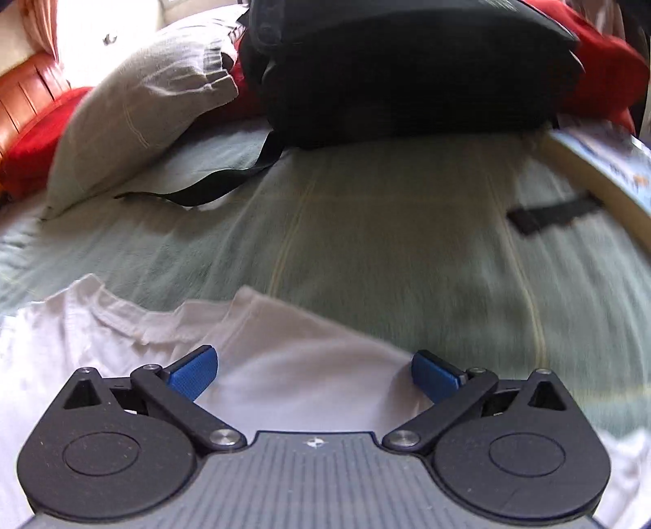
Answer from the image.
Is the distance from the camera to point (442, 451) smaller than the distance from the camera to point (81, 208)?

yep

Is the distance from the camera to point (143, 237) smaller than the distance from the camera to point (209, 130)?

yep

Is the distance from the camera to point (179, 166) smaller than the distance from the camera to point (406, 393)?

nope

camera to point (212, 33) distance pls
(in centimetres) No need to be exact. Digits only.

38

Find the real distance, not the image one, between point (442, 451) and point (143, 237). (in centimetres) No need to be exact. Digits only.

30

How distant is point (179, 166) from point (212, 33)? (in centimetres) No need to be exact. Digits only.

30

